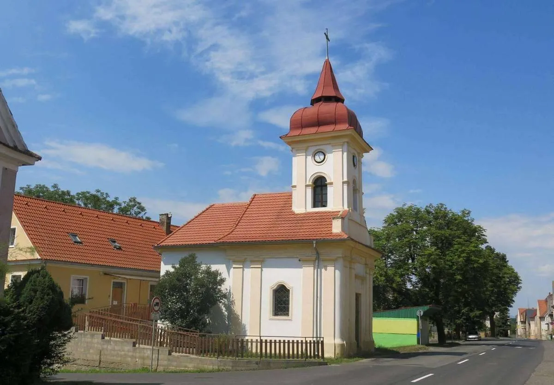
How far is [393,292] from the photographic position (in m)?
47.0

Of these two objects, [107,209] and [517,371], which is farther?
[107,209]

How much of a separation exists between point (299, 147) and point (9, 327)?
63.8 feet

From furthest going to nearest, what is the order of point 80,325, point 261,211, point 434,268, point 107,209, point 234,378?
1. point 107,209
2. point 434,268
3. point 261,211
4. point 80,325
5. point 234,378

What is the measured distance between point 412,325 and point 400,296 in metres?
7.42

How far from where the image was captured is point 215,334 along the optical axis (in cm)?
2281

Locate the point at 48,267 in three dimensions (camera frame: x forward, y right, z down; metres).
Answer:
(27.53, -11.48, 3.77)

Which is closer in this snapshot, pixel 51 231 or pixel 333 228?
pixel 333 228

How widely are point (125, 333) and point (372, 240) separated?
1425 centimetres

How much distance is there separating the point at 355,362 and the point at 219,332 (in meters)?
7.28

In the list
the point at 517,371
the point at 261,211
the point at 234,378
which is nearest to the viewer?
the point at 234,378

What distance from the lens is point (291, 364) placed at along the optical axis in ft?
67.6

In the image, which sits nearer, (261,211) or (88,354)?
(88,354)

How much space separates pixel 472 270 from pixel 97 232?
28627 mm

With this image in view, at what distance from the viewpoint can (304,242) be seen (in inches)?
990

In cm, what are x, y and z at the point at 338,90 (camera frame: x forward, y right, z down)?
(2978, 333, -556)

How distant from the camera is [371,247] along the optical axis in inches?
1136

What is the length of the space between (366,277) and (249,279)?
655 cm

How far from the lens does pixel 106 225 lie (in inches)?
1356

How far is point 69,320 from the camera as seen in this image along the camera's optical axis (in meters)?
12.8

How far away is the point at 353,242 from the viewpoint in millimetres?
25141

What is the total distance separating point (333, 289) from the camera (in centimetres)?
2467

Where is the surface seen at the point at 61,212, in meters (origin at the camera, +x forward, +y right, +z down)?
(32.28, -12.72, 1.16)
